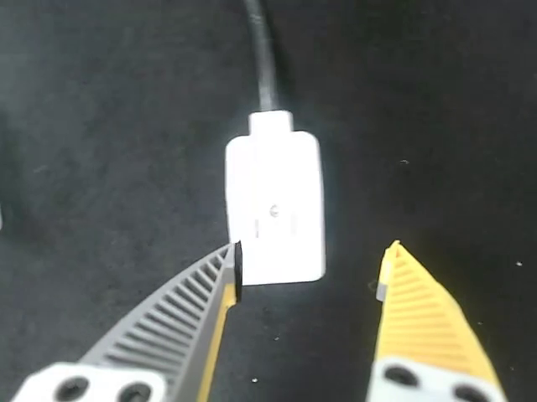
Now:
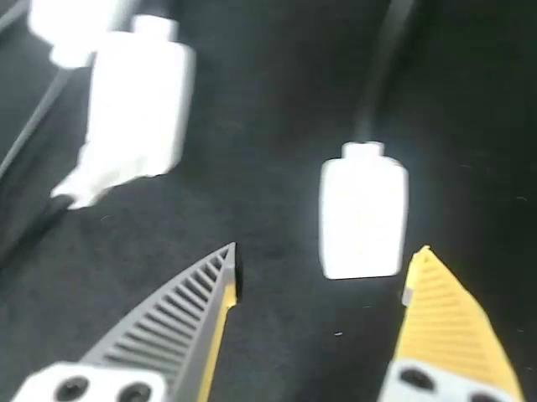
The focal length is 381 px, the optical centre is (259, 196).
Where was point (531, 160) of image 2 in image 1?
[397, 114]
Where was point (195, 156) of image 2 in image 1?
[23, 210]
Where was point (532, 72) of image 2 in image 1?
[355, 15]
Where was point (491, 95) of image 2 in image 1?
[318, 55]
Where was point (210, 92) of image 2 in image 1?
[16, 137]
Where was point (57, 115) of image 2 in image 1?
out of view
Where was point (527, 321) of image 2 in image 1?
[481, 309]
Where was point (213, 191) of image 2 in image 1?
[56, 244]
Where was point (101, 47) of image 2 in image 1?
out of view
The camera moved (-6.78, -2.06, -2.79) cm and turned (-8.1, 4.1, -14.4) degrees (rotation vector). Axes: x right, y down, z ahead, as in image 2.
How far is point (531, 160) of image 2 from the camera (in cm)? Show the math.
Match in image 1: (397, 114)
Lens distortion: small
Corrected for the turn = (397, 114) rotated by (8.1, -4.1, 14.4) degrees = (394, 94)
Parallax in x = 394 - 531 = -137 px
Pixels from centre = 394 - 259 = 135 px
Depth = (focal length * move right - pixels from centre * move ahead) / parallax = (381 * (-6.78) - 135 * (-2.79)) / (-137) = (-2583.18 - (-376.65)) / (-137) = -2206.53 / (-137) = 16.1 cm
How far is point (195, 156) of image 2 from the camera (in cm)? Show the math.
Match in image 1: (23, 210)
Lens distortion: small
Corrected for the turn = (23, 210) rotated by (8.1, -4.1, 14.4) degrees = (-9, 89)
Parallax in x = -9 - 195 = -204 px
Pixels from centre = -9 - 259 = -268 px
Depth = (focal length * move right - pixels from centre * move ahead) / parallax = (381 * (-6.78) - (-268) * (-2.79)) / (-204) = (-2583.18 - 747.72) / (-204) = -3330.9 / (-204) = 16.3 cm
